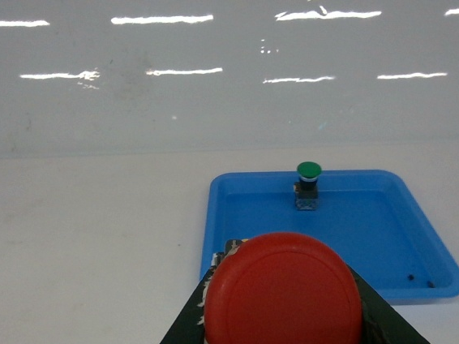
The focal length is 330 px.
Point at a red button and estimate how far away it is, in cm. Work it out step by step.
Pixel: (284, 314)
Edges: (204, 311), (361, 311)
Span in the image = 361 - 204 = 157 px
Real span ≈ 3.4 cm
Distance = focal length * real span / span in the image = 330 * 3.4 / 157 = 7.1 cm
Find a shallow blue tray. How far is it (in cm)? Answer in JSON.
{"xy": [368, 218], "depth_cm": 52.2}
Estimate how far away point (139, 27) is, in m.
0.612
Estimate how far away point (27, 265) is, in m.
0.466
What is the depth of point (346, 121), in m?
0.707
